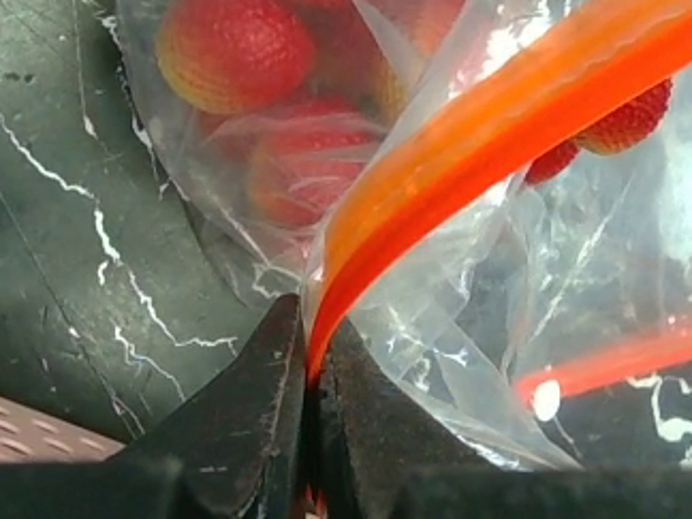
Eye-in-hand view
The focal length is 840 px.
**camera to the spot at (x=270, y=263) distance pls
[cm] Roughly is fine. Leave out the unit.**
28

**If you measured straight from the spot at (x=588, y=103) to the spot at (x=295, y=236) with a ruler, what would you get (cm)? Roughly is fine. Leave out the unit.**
18

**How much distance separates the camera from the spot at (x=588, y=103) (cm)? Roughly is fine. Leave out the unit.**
10

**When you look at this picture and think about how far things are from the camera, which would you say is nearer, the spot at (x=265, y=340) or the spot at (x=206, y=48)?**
spot at (x=265, y=340)

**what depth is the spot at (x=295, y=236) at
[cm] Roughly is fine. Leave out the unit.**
27

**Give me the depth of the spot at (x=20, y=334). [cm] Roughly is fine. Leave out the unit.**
25

